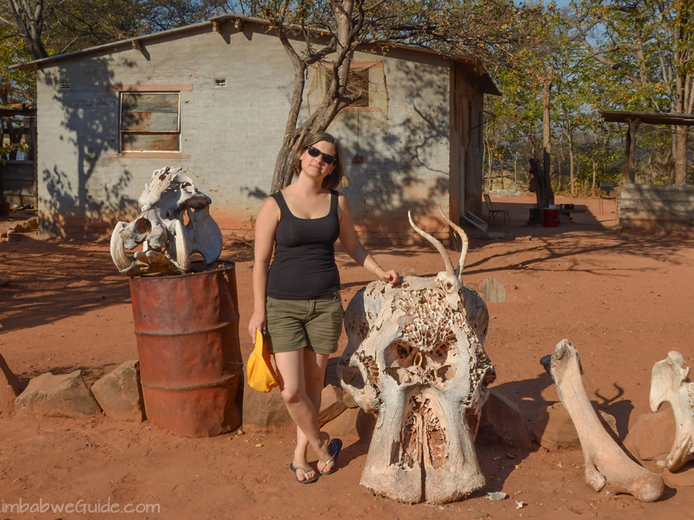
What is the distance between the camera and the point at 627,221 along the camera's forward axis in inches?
607

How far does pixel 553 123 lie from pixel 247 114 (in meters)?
21.9

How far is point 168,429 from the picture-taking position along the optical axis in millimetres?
4158

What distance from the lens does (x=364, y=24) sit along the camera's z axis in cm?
873

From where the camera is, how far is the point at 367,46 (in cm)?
1207

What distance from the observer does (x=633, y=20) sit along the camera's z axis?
1979cm

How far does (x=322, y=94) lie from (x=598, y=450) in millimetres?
10184

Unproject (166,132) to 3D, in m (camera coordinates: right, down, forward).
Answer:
(-3.62, -2.57, 12.96)

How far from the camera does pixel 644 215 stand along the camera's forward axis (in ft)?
50.1

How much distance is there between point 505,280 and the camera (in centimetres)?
906

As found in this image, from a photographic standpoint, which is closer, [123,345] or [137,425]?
[137,425]

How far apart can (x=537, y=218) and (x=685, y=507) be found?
14.6m

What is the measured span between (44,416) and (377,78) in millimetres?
9676

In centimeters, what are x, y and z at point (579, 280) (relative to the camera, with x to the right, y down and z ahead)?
(324, 29, 913)

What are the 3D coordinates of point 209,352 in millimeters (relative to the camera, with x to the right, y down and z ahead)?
(-860, 583, 4058)

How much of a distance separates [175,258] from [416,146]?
9067mm

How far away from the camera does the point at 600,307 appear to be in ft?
24.7

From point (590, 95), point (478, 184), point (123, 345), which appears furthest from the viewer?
point (590, 95)

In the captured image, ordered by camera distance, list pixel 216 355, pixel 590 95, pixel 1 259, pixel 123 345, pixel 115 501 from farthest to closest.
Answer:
pixel 590 95 > pixel 1 259 > pixel 123 345 > pixel 216 355 > pixel 115 501

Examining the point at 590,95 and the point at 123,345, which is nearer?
the point at 123,345

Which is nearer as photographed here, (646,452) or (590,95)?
(646,452)

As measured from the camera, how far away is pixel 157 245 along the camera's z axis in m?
4.02

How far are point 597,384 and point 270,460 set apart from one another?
2.70 meters
